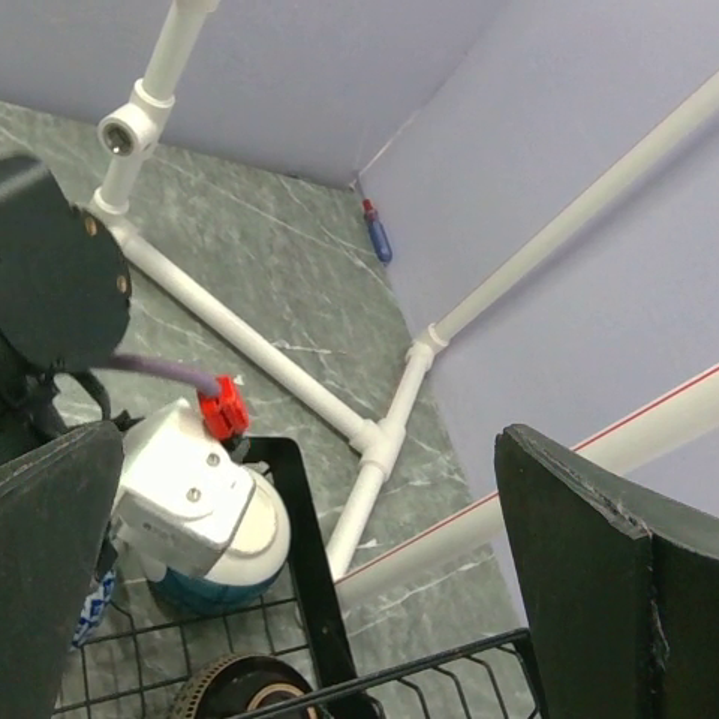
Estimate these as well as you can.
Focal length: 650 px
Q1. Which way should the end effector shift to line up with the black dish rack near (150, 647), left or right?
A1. left

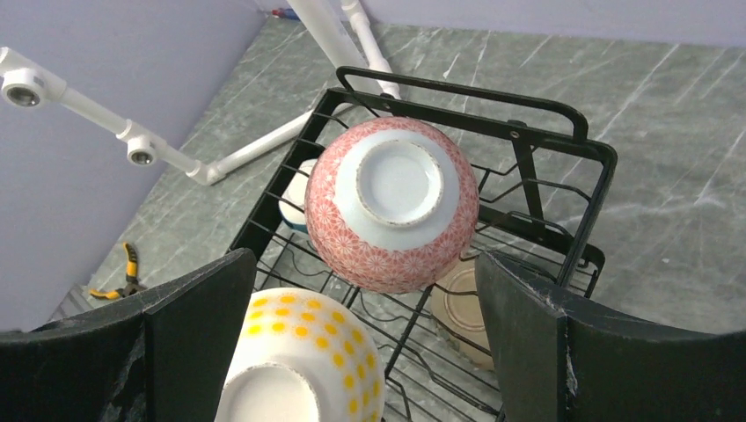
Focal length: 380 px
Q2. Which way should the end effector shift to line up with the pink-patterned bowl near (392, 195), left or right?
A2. right

